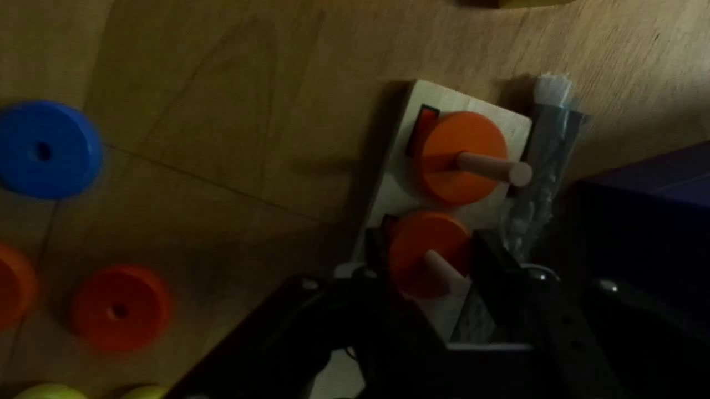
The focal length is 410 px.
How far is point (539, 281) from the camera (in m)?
0.12
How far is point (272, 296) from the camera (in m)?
0.11
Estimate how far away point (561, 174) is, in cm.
17.3
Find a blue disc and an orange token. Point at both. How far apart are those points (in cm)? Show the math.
Blue disc: pixel (50, 142), depth: about 15.5 cm
Orange token: pixel (122, 298), depth: about 17.0 cm
Gap across the image: about 6.6 cm
Depth gap = 17.0 - 15.5 = 1.5 cm
Total distance = sqrt(gap across the image^2 + depth gap^2) = sqrt(6.6^2 + 1.5^2) = 6.8 cm
